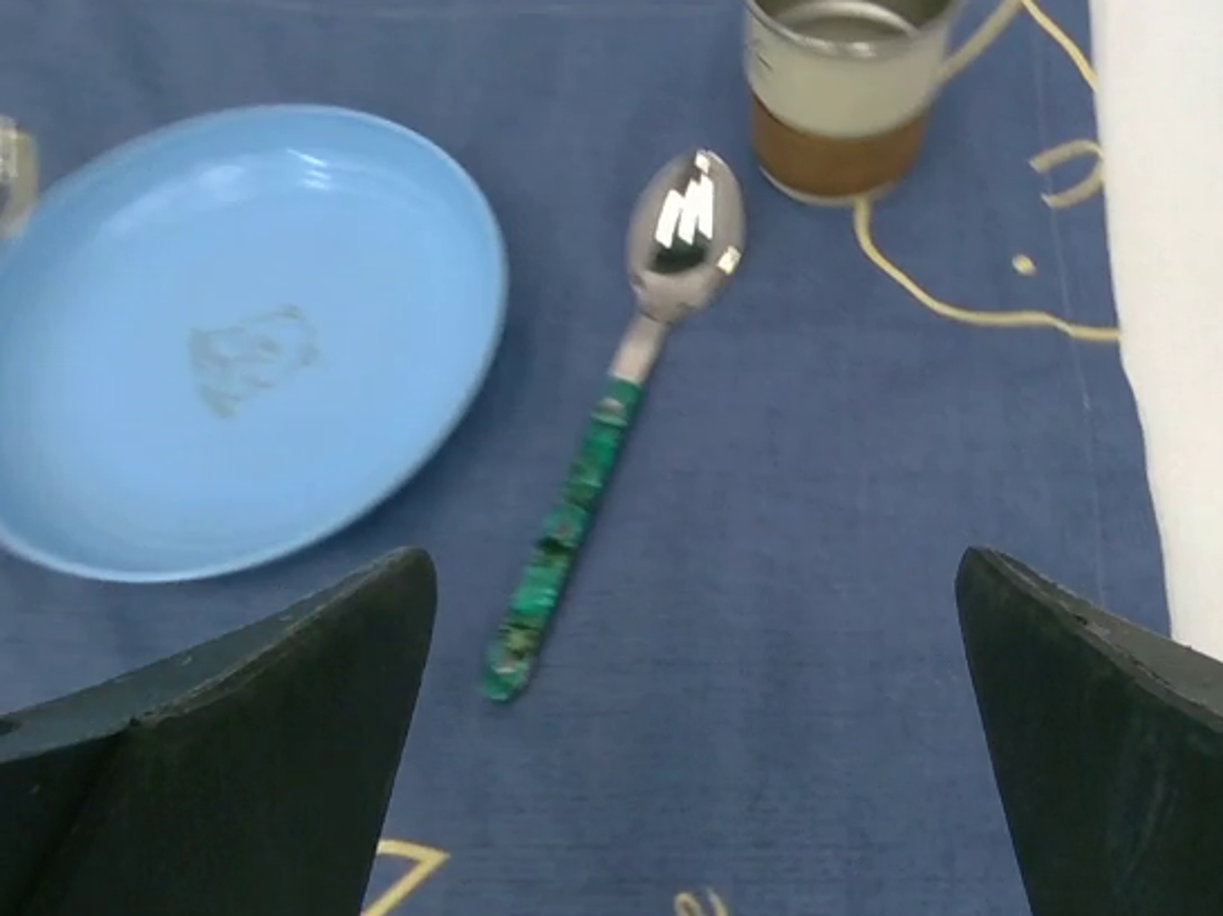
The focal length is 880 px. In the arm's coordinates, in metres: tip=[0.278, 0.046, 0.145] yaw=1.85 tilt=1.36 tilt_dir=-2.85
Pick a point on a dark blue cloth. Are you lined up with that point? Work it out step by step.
Dark blue cloth: at (744, 726)
Going straight down, the gripper lands at: (716, 724)
Error right in the picture ≈ 0.009 m
Error up in the picture ≈ -0.002 m
Picture right, in the arm's axes = (cos(yaw), sin(yaw)) = (cos(1.85), sin(1.85)) = (-0.276, 0.961)
Picture up, in the arm's axes = (-sin(yaw), cos(yaw)) = (-0.961, -0.276)
Move = error right × picture right + error up × picture up = 0.009 × (-0.276, 0.961) + (-0.002) × (-0.961, -0.276) = (-0.001, 0.009) m
New position = tip + move = (0.278, 0.046) + (-0.001, 0.009) = (0.277, 0.055) m
Distance to move = √((-0.001)² + 0.009²) = 0.009 m
Lined up (within 0.02 m)? 0.009 < 0.02, so yes
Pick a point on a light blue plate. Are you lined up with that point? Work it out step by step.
Light blue plate: at (251, 305)
Going straight down, the gripper lands at: (716, 724)
Error right in the picture ≈ -0.179 m
Error up in the picture ≈ 0.155 m
Picture right, in the arm's axes = (cos(yaw), sin(yaw)) = (cos(1.85), sin(1.85)) = (-0.276, 0.961)
Picture up, in the arm's axes = (-sin(yaw), cos(yaw)) = (-0.961, -0.276)
Move = error right × picture right + error up × picture up = -0.179 × (-0.276, 0.961) + 0.155 × (-0.961, -0.276) = (-0.100, -0.215) m
New position = tip + move = (0.278, 0.046) + (-0.100, -0.215) = (0.178, -0.169) m
Distance to move = √((-0.100)² + (-0.215)²) = 0.237 m
Lined up (within 0.02 m)? 0.237 ≥ 0.02, so no
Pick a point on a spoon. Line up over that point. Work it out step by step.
Spoon: at (688, 222)
Going straight down, the gripper lands at: (716, 724)
Error right in the picture ≈ -0.009 m
Error up in the picture ≈ 0.174 m
Picture right, in the arm's axes = (cos(yaw), sin(yaw)) = (cos(1.85), sin(1.85)) = (-0.276, 0.961)
Picture up, in the arm's axes = (-sin(yaw), cos(yaw)) = (-0.961, -0.276)
Move = error right × picture right + error up × picture up = -0.009 × (-0.276, 0.961) + 0.174 × (-0.961, -0.276) = (-0.165, -0.057) m
New position = tip + move = (0.278, 0.046) + (-0.165, -0.057) = (0.113, -0.011) m
Distance to move = √((-0.165)² + (-0.057)²) = 0.175 m
Lined up to begin with (within 0.02 m)? 0.175 ≥ 0.02, so no
